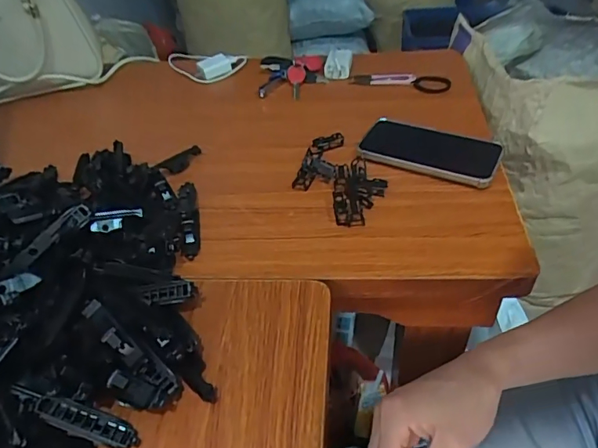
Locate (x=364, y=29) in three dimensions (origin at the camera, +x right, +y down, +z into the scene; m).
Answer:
(0.273, -0.815, 1.923)

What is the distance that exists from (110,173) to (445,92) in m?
0.476

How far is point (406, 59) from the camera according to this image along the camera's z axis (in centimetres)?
79.3

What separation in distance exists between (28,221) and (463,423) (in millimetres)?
455

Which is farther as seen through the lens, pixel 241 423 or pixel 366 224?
pixel 366 224

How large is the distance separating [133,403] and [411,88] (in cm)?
55.8

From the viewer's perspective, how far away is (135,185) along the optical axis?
54.4 centimetres

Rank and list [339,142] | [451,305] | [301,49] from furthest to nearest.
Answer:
[301,49]
[339,142]
[451,305]

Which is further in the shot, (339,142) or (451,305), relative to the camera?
(339,142)

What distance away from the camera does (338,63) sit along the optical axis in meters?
0.717

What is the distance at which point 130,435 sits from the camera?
0.353 m

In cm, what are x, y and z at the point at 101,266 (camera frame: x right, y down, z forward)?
(-17.3, 3.8, 41.3)

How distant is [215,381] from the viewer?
38.4 cm

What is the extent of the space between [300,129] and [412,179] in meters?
0.193

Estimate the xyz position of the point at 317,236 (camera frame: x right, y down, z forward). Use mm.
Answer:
(20, 14, 491)

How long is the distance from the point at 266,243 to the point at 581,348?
0.301 m

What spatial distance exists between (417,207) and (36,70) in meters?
0.629

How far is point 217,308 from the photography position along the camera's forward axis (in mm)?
438

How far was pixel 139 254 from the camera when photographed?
1.407ft

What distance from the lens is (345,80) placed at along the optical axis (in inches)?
28.78

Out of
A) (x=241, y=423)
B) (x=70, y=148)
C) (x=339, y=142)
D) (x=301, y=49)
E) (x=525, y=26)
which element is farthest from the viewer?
(x=301, y=49)

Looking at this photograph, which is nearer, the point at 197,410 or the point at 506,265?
the point at 197,410

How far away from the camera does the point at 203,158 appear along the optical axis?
0.611m
